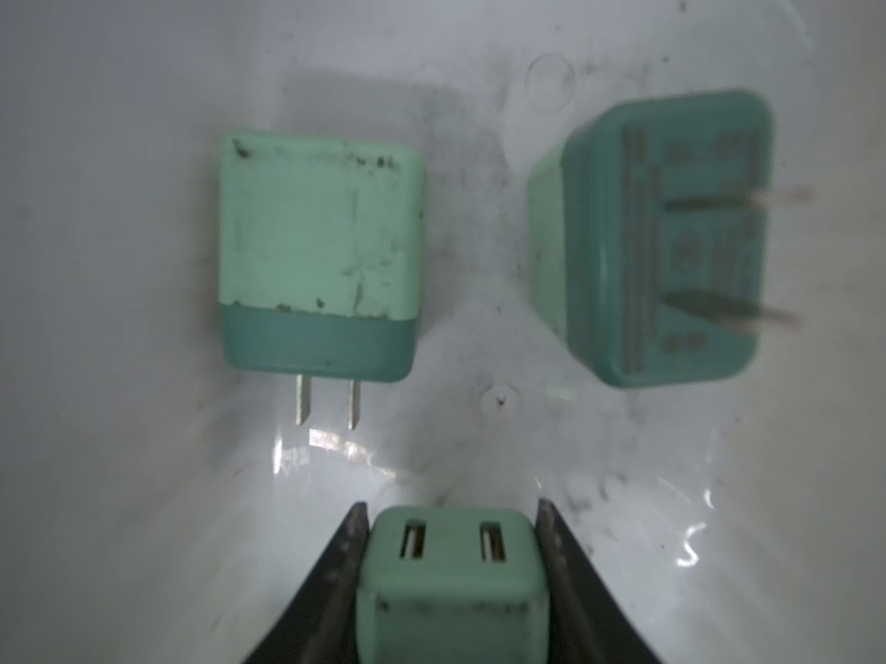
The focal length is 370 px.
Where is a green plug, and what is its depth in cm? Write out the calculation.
Position in the image: (322, 201)
Opposite edges: (220, 276), (419, 284)
Span in the image = sqrt((419 - 220)^2 + (284 - 276)^2) = 199 px
True span ≈ 4.1 cm
Distance from the camera = focal length * true span / span in the image = 370 * 4.1 / 199 = 7.6 cm
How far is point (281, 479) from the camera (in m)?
0.116
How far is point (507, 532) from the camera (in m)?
0.083
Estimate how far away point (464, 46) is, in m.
0.092
